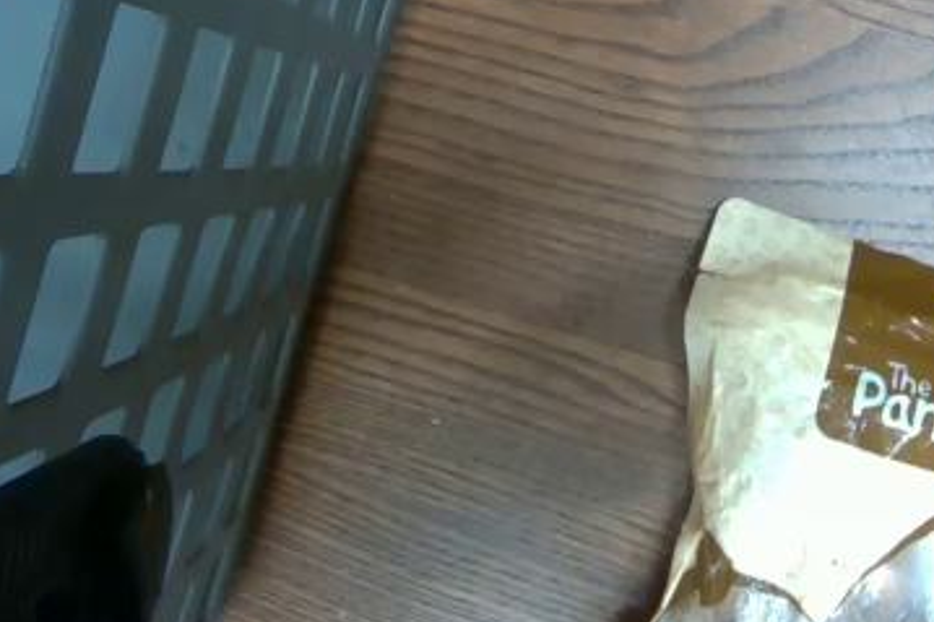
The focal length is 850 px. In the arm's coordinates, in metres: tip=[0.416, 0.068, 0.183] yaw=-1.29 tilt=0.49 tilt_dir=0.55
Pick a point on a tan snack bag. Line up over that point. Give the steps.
Tan snack bag: pixel (888, 370)
Where the gripper would land: (636, 301)
Gap right in the picture ≈ 0.075 m
Gap up in the picture ≈ -0.015 m
Picture right, in the arm's axes = (cos(yaw), sin(yaw)) = (cos(-1.29), sin(-1.29)) = (0.277, -0.961)
Picture up, in the arm's axes = (-sin(yaw), cos(yaw)) = (0.961, 0.277)
Move = gap right × picture right + gap up × picture up = 0.075 × (0.277, -0.961) + (-0.015) × (0.961, 0.277) = (0.006, -0.076) m
New position = tip + move = (0.416, 0.068) + (0.006, -0.076) = (0.422, -0.008) m
Distance to move = √(0.006² + (-0.076)²) = 0.076 m
Lined up already (within 0.02 m)? 0.076 ≥ 0.02, so no
